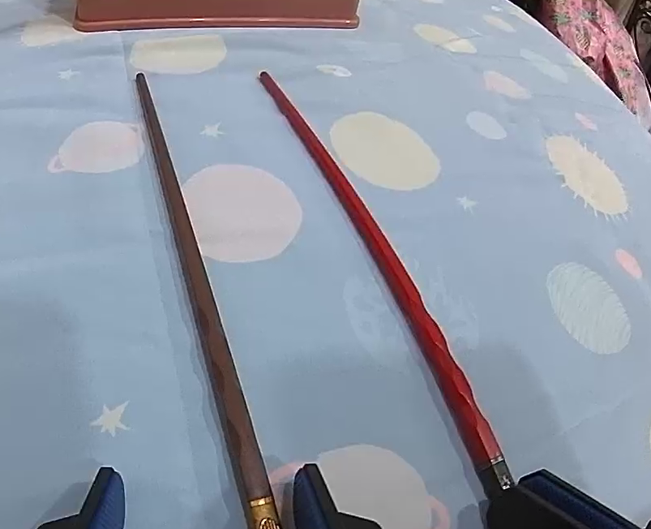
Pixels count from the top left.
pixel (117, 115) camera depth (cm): 20.2
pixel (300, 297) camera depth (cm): 16.1
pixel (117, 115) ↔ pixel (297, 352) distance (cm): 13.5
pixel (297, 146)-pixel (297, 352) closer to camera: pixel (297, 352)
